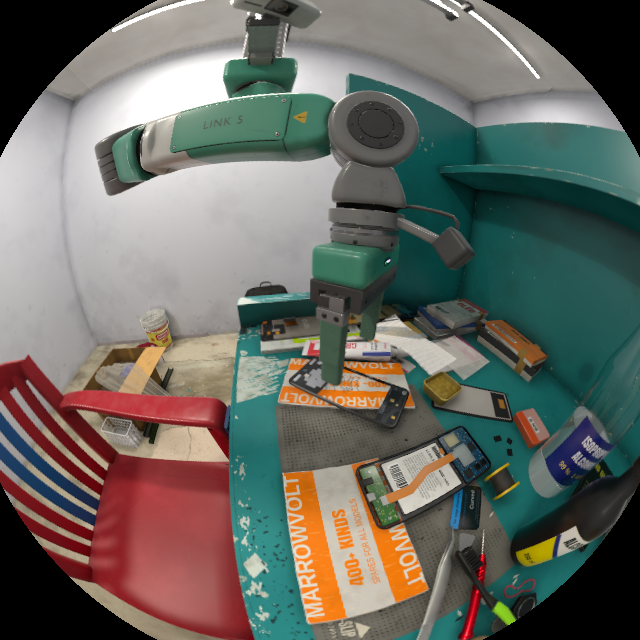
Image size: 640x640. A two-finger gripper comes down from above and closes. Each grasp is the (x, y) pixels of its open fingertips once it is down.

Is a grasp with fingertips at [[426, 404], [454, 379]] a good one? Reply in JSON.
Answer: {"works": true}

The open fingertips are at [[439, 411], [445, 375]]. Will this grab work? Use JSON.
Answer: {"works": true}

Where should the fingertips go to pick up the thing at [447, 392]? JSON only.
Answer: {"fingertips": [[419, 400], [466, 391]]}

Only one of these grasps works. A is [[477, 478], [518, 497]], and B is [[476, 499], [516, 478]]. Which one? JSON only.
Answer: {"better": "B", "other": "blocked"}

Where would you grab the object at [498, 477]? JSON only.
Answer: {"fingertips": [[484, 466], [506, 505]]}

